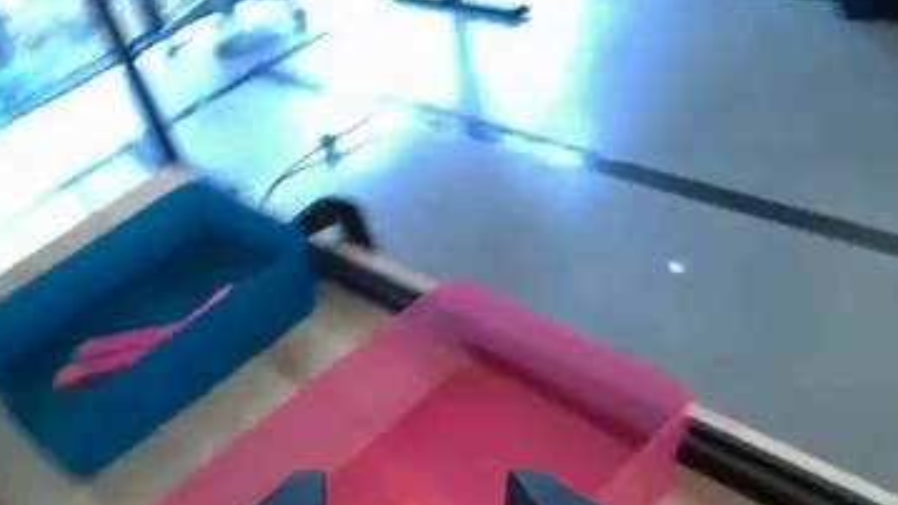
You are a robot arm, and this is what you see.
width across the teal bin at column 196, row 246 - 268 mm
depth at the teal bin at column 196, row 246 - 774 mm
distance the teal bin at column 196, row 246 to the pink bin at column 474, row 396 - 347 mm
